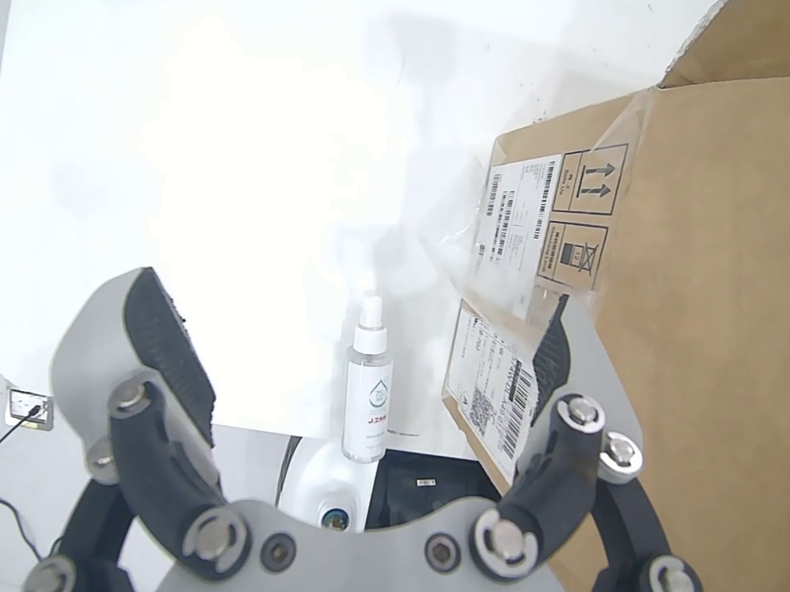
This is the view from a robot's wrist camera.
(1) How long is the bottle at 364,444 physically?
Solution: 14.1 cm.
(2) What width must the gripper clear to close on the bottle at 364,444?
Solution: 3.5 cm.
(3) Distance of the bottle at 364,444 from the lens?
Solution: 31.6 cm.
